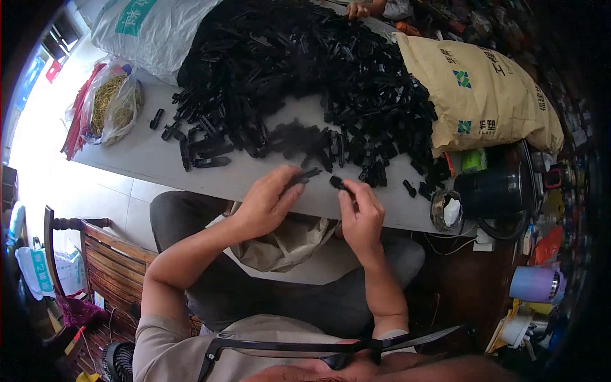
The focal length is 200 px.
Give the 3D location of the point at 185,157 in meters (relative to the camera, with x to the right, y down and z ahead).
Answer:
(-0.228, -0.070, 0.332)

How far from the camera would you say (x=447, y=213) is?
1.343 ft

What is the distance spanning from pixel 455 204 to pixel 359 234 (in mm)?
332

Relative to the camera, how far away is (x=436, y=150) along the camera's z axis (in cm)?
41.9

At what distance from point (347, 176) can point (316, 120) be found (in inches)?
5.29

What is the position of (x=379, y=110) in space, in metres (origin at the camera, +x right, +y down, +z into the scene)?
(0.179, -0.190, 0.395)

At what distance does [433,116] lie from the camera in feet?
1.26

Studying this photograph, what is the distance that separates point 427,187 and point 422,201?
47 millimetres

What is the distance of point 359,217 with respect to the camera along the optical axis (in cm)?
31.5

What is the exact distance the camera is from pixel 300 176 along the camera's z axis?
1.021 ft

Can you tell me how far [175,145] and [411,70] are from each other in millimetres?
604

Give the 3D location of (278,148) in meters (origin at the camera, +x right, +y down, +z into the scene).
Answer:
(-0.045, -0.089, 0.381)

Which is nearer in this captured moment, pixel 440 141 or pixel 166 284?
pixel 166 284

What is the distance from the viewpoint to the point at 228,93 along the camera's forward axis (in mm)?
333

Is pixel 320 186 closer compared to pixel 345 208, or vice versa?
pixel 345 208

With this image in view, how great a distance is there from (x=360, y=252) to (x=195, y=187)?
33.7cm

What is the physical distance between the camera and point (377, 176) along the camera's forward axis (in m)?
0.41

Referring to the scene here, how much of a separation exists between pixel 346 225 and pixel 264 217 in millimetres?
137

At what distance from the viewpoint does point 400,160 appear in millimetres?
437

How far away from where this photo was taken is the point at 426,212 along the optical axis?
44.1 centimetres
